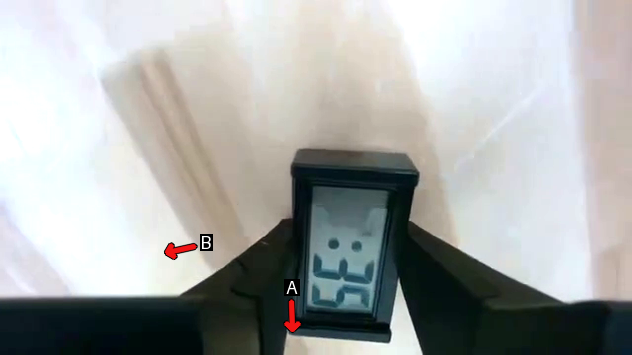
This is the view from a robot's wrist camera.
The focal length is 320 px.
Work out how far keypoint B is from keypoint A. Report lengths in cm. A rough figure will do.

5cm

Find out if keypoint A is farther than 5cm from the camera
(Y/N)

Y

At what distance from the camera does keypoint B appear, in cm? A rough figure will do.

12cm

